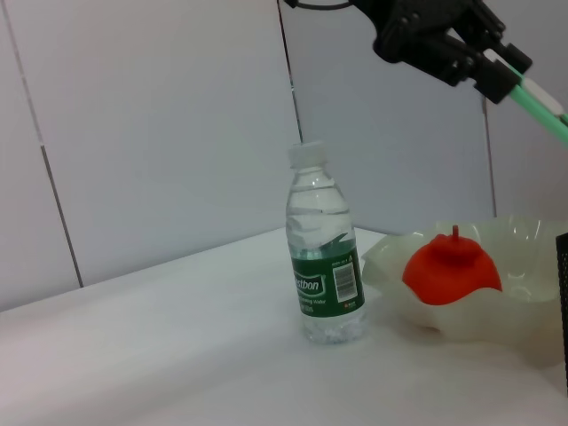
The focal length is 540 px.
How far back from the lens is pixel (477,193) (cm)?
The depth is 60.8 cm.
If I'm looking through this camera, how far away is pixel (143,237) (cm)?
Close to 82.8 cm.
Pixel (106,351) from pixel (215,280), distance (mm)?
Looks like 194 mm.
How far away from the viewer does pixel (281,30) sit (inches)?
Pixel (281,30) sits about 34.2 in away.
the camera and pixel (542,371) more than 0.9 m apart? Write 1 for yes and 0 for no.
0
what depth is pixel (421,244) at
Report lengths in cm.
It's about 56.2 cm away.
